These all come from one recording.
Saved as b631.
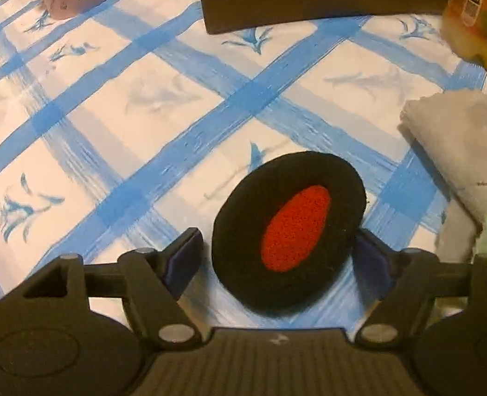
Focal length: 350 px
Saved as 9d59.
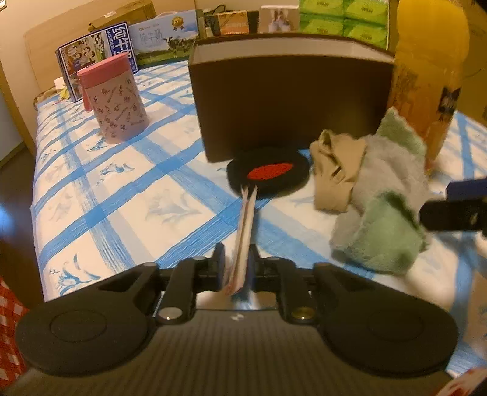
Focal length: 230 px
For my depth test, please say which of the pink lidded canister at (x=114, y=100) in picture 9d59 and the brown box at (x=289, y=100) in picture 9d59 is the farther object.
The pink lidded canister is the more distant one.
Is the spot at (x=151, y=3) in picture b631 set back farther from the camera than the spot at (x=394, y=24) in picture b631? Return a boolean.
true
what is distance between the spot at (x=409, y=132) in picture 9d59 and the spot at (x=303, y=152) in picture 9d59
It's about 13.3 centimeters.
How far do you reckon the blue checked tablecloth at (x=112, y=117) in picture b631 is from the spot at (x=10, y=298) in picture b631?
Looks like 18.3 centimeters.
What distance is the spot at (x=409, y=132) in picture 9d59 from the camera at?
I'd estimate 18.1 centimeters.
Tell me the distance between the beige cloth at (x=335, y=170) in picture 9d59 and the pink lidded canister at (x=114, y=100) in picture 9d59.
Looks like 31.9 centimeters.
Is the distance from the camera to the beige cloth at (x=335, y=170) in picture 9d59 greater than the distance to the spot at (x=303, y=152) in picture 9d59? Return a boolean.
false
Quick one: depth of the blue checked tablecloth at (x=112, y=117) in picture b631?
Roughly 22.8 centimeters from the viewpoint.
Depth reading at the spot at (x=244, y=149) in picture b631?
20.6 centimeters or so.
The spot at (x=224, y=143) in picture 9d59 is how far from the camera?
Roughly 25.0 centimeters.
